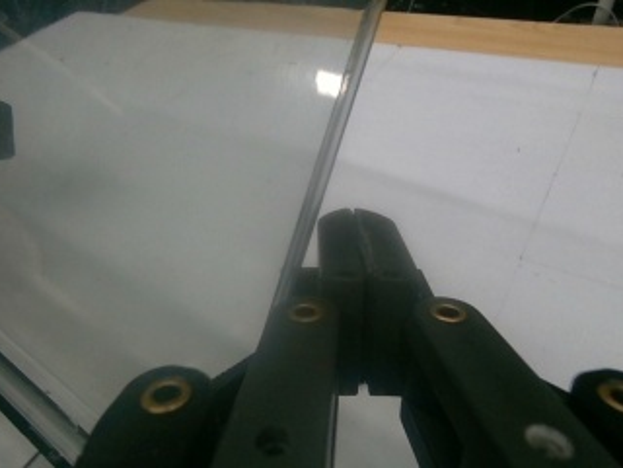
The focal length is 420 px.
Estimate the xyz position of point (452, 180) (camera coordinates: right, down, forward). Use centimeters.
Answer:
(6.5, -2.4, 19.2)

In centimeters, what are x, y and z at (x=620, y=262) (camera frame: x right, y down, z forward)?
(11.1, 1.0, 14.9)

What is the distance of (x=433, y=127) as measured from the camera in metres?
0.221

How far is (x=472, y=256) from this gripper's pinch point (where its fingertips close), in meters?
0.071

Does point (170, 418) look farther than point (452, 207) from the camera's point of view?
No

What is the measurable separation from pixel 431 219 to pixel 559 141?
0.079 metres

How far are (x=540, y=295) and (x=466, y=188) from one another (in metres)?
0.060

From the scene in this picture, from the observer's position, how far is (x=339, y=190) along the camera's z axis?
201mm

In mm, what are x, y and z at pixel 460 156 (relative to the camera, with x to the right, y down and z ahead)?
(72, -37, 202)

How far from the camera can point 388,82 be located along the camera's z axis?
0.846 ft

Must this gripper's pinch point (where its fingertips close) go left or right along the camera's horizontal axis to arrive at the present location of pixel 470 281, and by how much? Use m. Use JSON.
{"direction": "right", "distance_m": 0.048}

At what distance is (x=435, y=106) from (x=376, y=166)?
2.30 inches

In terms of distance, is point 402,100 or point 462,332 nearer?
point 462,332

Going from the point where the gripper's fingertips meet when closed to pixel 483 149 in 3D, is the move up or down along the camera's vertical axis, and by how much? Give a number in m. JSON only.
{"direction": "up", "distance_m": 0.050}

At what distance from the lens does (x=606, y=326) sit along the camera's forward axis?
0.135m

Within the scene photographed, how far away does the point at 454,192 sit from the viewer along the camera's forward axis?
18.7 centimetres

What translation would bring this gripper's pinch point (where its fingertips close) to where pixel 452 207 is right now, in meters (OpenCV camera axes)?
(0.050, -0.020, 0.068)

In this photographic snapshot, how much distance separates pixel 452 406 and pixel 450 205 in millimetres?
137

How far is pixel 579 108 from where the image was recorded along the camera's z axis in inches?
8.32

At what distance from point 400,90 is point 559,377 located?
18.0 centimetres

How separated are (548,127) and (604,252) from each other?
0.259ft

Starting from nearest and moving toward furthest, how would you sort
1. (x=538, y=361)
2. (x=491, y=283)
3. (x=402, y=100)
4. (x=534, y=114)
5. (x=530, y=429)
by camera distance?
(x=530, y=429)
(x=538, y=361)
(x=491, y=283)
(x=534, y=114)
(x=402, y=100)

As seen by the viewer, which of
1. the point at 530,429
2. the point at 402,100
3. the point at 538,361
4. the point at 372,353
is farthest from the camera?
the point at 402,100

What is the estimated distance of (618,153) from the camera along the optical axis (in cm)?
18.5

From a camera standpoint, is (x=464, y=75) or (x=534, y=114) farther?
(x=464, y=75)

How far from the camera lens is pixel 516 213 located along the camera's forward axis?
172 mm

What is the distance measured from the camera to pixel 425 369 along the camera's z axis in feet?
0.214
